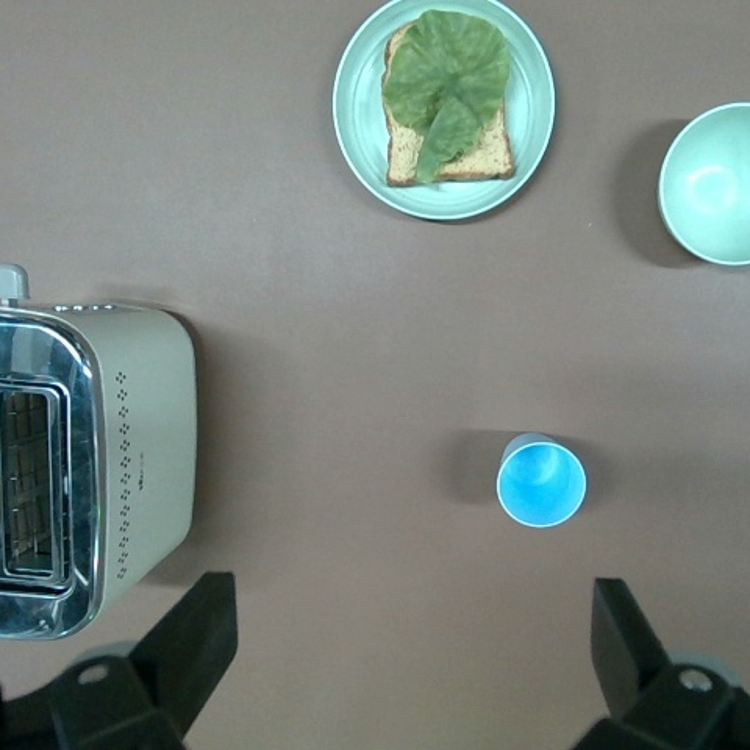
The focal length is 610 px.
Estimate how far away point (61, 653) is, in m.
0.650
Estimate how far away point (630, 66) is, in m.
0.553
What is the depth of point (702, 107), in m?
0.556
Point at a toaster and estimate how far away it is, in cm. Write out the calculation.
Location: (78, 391)
Opposite edges: (72, 305), (72, 632)
Apparent size = 632 - 305 = 327 px
Actual size ≈ 25.4 cm
Distance = focal length · actual size / apparent size = 610 · 25.4 / 327 = 47.4 cm
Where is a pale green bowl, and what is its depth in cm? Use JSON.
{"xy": [738, 188], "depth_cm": 55.3}
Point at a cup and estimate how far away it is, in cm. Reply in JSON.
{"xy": [539, 477], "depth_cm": 59.3}
